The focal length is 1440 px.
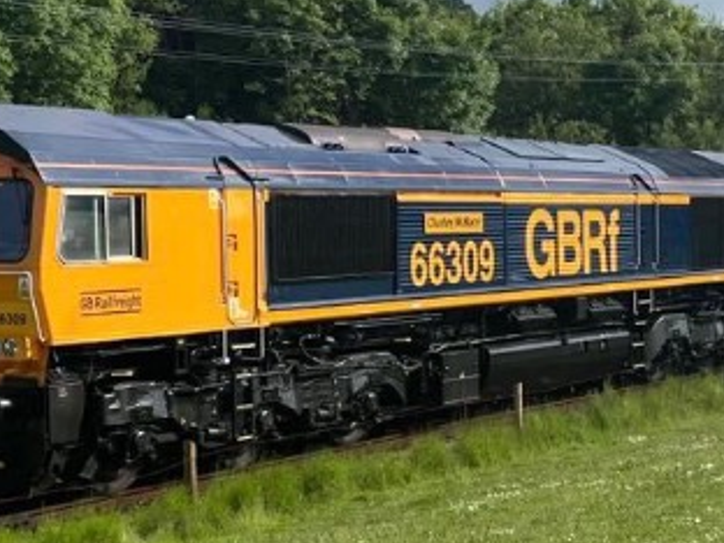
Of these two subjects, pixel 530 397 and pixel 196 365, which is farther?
pixel 530 397

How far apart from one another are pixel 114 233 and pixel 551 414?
7.40m

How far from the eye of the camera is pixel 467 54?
163 feet

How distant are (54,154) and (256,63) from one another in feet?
111

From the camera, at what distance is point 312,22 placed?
47.2m

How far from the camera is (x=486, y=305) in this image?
20323mm

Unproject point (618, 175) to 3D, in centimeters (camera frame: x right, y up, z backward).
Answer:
(410, 153, -2273)

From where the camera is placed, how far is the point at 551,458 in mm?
17315

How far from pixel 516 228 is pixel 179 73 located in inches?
1192

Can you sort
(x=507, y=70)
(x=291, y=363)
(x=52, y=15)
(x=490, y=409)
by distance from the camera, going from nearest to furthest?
(x=291, y=363), (x=490, y=409), (x=52, y=15), (x=507, y=70)

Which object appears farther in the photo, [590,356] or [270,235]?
[590,356]

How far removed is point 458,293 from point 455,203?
48.0 inches

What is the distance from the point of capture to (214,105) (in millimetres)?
49254

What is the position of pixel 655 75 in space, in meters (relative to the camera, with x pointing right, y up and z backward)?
(11.99, 8.01, -57.74)

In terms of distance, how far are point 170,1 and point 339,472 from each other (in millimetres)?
36965

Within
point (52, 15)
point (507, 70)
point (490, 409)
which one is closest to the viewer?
point (490, 409)

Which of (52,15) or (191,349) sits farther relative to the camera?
(52,15)

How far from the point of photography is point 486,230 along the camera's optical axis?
1997 cm

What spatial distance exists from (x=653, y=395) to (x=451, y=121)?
29066 mm

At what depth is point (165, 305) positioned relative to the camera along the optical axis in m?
15.3

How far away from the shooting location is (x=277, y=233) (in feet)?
55.1

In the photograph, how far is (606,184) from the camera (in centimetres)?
2234

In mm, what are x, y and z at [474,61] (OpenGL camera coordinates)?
(3932, 7278, -49762)
